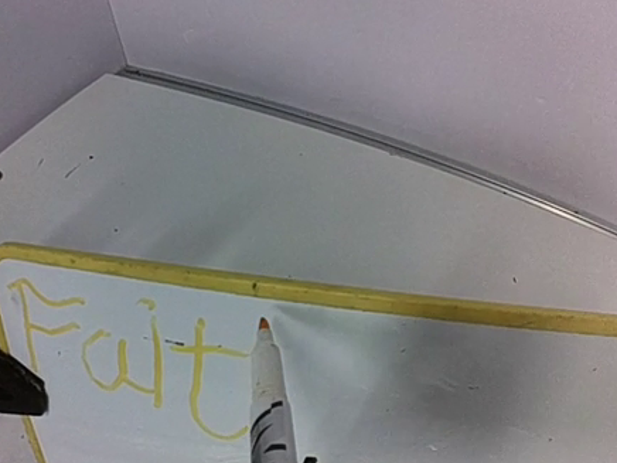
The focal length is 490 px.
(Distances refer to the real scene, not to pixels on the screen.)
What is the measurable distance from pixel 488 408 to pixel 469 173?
1.329 ft

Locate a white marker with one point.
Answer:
(270, 438)

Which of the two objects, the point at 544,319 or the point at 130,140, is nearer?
the point at 544,319

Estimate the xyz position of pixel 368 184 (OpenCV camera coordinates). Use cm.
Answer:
(6.1, -4.7, 49.2)

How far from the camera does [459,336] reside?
0.145 m

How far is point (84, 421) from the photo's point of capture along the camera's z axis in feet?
0.644

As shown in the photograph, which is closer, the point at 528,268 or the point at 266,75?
the point at 528,268

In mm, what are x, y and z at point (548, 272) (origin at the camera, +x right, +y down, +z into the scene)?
(217, 35, 405)

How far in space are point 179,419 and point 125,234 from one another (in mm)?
320

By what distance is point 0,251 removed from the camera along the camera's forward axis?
6.84 inches

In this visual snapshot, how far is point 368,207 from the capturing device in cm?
47.1

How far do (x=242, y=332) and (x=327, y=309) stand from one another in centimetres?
3.1

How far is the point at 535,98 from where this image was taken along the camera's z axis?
0.429 meters

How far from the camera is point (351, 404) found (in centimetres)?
16.2

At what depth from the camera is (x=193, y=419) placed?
18.0 centimetres

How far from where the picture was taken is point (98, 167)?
542 mm

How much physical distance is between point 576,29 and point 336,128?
1.014 feet

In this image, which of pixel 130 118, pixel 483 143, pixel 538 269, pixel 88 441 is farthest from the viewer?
pixel 130 118
